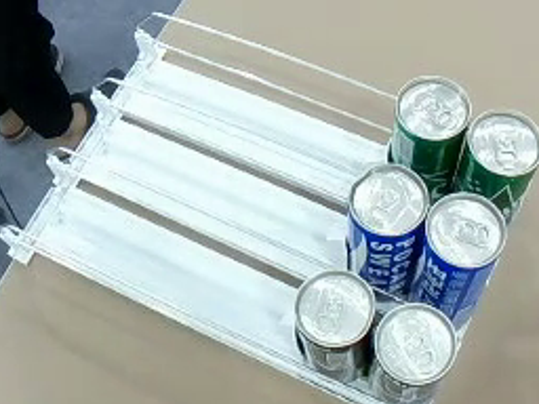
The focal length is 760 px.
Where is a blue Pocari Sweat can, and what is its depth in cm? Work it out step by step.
Position in the image: (386, 203)
Opposite edges: (348, 220), (421, 235)
Span in pixels = √((421 - 348)² + (235 - 220)²) = 75 px
Physical span ≈ 4.8 cm
Depth = focal length × physical span / span in pixels = 760 × 4.8 / 75 = 48.6 cm
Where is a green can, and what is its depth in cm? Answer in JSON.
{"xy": [504, 150], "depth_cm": 47.2}
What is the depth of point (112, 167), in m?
0.665
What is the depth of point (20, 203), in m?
1.738
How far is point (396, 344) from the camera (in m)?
0.459
